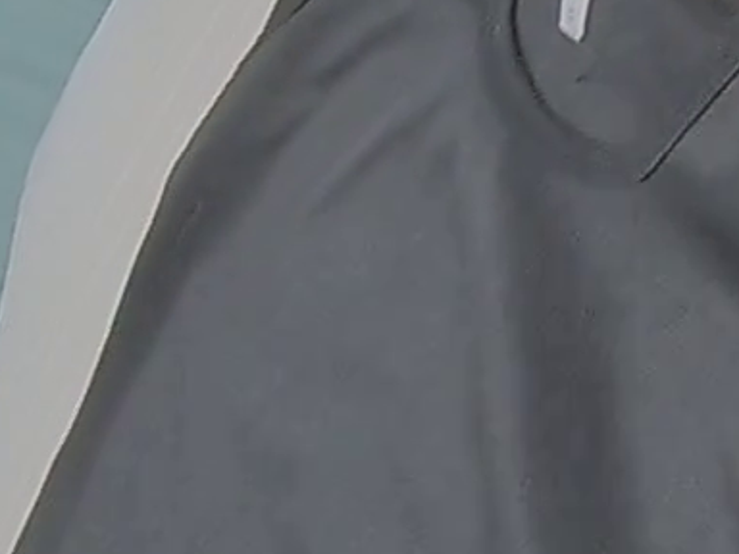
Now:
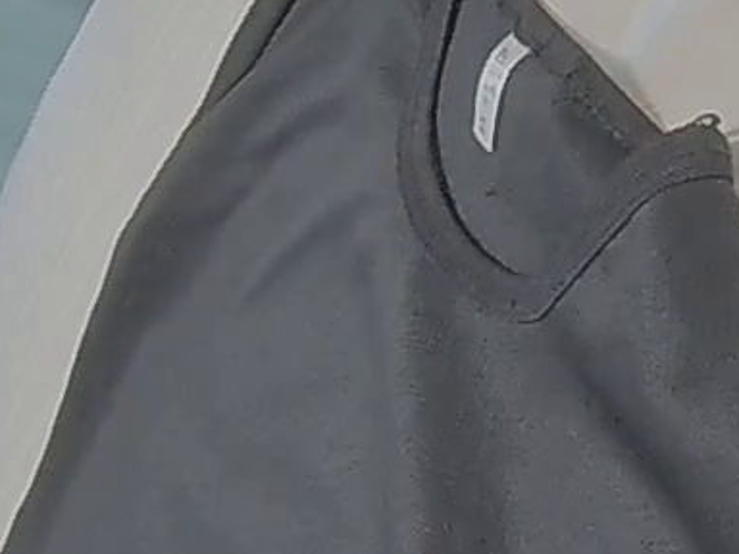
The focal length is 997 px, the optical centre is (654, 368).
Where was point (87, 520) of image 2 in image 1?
[133, 451]
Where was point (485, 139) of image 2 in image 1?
[575, 28]
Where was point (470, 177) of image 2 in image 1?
[558, 67]
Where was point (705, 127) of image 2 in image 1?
out of view
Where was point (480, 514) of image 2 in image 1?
[579, 376]
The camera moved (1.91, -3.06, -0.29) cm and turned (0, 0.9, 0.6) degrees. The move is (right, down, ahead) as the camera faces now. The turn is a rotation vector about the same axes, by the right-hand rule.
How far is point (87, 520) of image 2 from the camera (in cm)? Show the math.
Match in image 1: (133, 451)
Lens distortion: too large to triangulate
Estimated depth ≈ 42.6 cm
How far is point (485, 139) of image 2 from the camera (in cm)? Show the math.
Match in image 1: (575, 28)
Lens distortion: too large to triangulate
Estimated depth ≈ 26.1 cm
